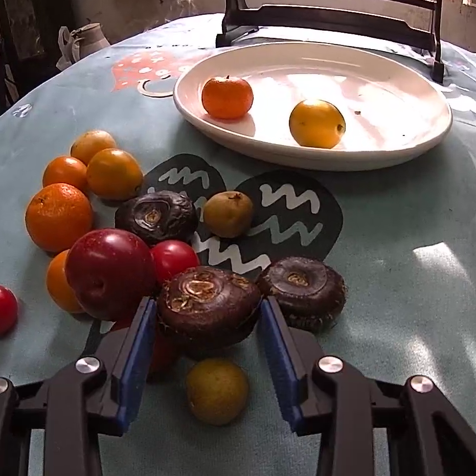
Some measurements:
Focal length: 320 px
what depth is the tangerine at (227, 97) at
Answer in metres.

The camera is 0.243 m from the tangerine at (227, 97).

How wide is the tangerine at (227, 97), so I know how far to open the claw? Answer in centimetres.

4.5 cm or so.

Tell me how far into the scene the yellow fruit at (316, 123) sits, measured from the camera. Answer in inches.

Around 7.6 in.

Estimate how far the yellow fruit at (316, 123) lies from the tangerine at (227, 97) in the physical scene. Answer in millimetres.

About 84 mm.

